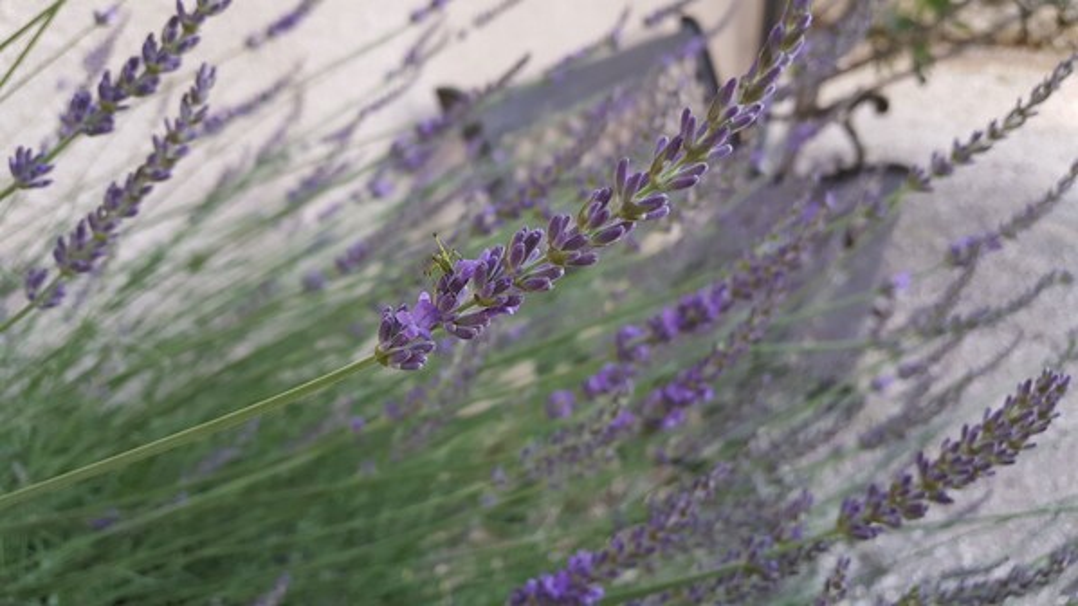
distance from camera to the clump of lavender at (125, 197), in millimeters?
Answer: 493 mm.
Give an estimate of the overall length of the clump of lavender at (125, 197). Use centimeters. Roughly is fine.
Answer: 7 cm.
